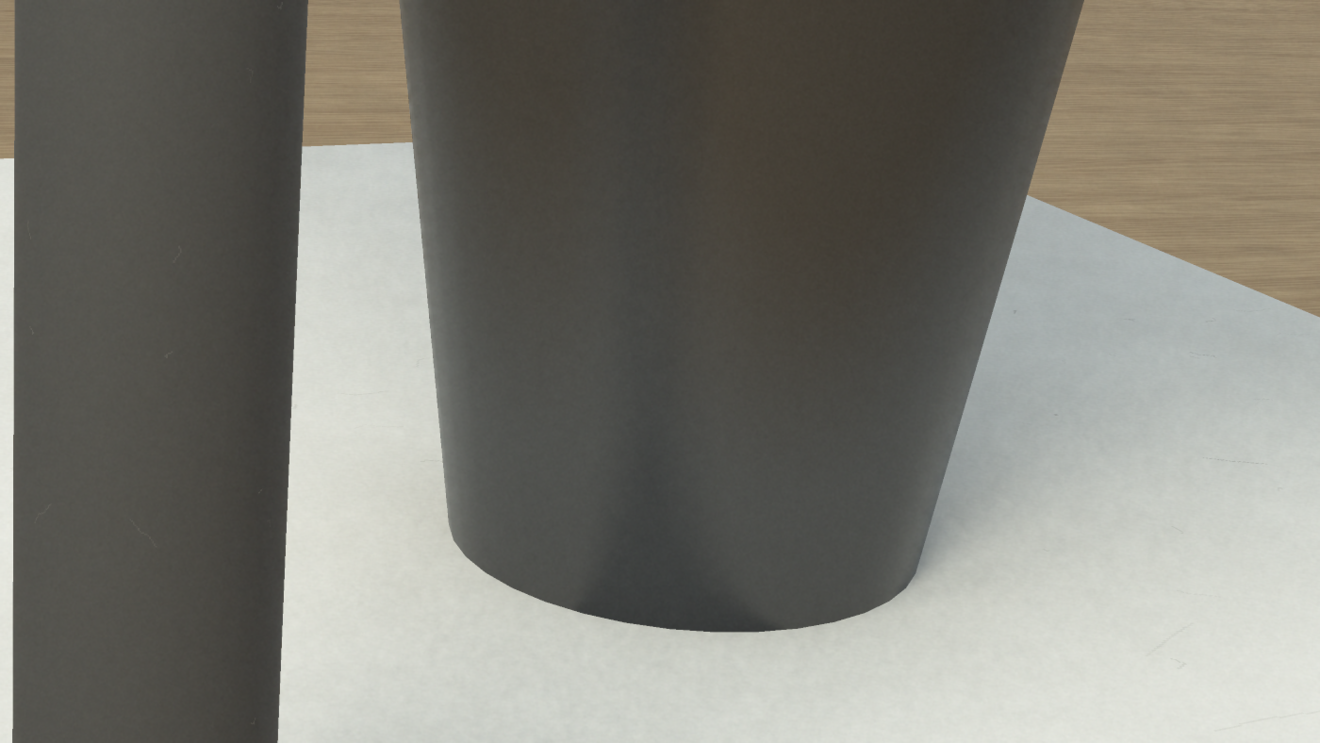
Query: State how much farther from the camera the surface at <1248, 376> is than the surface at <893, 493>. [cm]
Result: 10.5 cm
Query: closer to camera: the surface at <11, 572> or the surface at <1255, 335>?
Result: the surface at <11, 572>
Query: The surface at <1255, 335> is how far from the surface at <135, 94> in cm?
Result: 27.4 cm
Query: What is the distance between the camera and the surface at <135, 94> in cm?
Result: 15.3 cm
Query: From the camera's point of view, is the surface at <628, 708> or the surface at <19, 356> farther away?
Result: the surface at <628, 708>
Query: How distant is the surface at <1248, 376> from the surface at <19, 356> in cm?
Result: 24.8 cm
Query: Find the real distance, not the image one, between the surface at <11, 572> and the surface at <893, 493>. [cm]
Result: 9.6 cm
